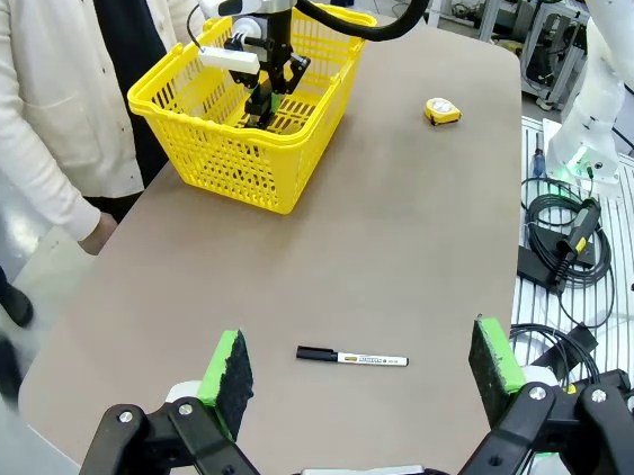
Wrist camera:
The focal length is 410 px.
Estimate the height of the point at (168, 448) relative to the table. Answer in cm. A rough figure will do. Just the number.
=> 38
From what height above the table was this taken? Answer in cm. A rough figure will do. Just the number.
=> 49
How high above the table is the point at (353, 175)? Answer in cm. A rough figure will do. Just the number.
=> 0
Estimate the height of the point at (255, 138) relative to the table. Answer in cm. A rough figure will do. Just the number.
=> 19
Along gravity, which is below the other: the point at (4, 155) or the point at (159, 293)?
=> point at (159, 293)
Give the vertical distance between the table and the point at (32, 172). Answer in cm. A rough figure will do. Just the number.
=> 10
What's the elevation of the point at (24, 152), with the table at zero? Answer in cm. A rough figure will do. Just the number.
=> 14
